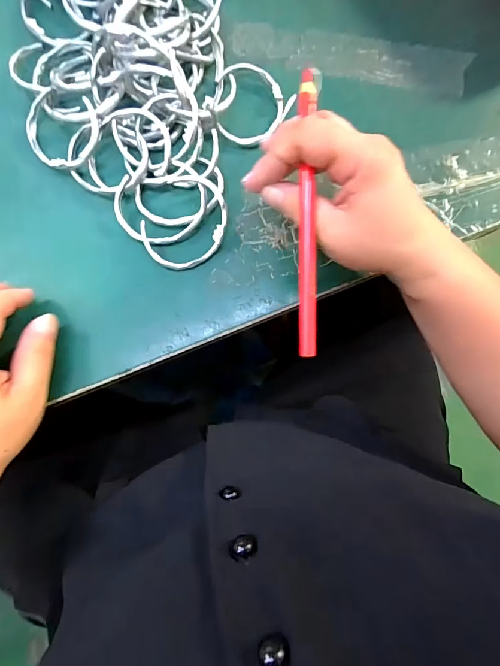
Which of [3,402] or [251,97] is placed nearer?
[3,402]

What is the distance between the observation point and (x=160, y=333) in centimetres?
26.9

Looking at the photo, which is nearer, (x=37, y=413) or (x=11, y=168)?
(x=37, y=413)

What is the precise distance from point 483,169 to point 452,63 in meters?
0.099

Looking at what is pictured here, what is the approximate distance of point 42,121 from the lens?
29.1 cm

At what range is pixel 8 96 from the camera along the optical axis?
29.7 cm

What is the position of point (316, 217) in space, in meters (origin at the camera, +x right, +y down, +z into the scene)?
(0.039, -0.069, 0.217)

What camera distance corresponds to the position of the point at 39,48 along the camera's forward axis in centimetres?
30.2

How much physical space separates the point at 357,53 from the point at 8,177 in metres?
0.304

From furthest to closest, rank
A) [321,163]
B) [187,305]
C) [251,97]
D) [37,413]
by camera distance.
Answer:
1. [251,97]
2. [187,305]
3. [37,413]
4. [321,163]

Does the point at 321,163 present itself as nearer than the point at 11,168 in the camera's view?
Yes

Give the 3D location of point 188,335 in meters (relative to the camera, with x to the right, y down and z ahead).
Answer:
(-0.045, 0.002, 0.270)

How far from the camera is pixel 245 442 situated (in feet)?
0.849

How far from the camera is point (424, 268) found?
21.1cm

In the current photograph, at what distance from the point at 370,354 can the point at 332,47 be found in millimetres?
309

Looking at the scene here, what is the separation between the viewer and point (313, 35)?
312 mm

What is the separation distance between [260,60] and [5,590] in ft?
1.727

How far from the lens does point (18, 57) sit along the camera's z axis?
29.5cm

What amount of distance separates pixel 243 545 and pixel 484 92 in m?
0.383

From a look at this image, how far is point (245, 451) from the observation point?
25.0cm

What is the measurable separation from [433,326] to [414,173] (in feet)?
0.431

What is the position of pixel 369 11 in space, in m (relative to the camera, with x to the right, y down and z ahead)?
(0.103, -0.277, 0.316)

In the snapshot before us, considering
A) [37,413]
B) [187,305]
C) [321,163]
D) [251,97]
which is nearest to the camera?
[321,163]
